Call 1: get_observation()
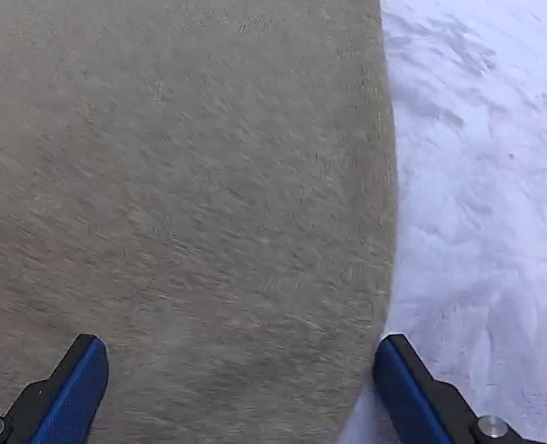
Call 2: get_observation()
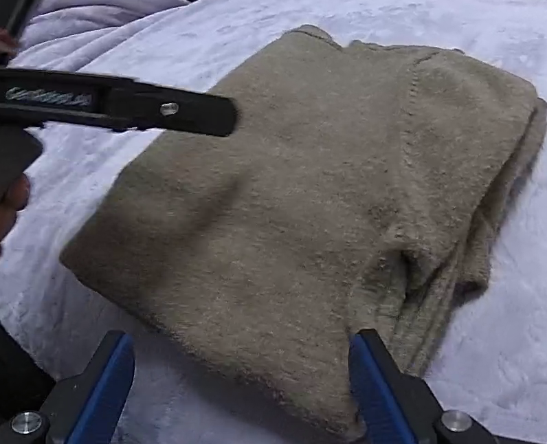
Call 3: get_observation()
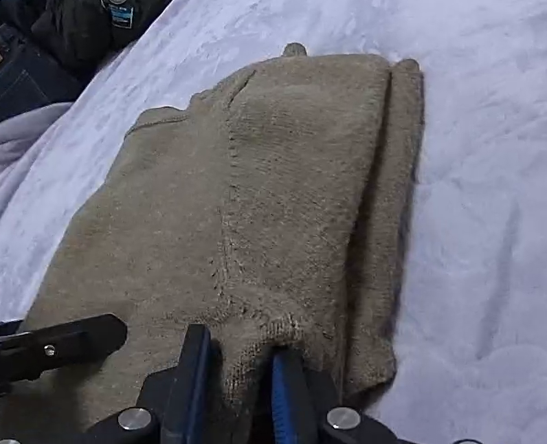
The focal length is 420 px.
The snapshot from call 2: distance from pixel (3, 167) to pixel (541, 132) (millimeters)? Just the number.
303

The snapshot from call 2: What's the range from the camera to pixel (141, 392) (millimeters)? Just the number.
213

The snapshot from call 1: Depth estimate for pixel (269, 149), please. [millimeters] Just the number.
158

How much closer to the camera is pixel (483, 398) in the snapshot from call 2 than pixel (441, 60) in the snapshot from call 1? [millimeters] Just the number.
76

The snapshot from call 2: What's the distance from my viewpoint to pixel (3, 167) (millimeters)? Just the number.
174

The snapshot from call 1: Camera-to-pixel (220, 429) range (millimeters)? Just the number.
105

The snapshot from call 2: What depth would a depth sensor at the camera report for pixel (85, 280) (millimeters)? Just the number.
228

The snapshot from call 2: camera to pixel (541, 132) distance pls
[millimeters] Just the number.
222

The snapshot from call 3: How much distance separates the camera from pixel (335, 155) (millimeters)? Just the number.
151

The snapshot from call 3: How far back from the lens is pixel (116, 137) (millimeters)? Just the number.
466

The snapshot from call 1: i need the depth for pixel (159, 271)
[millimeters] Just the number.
126

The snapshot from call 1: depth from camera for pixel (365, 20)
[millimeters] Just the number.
230

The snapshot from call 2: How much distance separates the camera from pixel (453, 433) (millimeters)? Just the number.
71

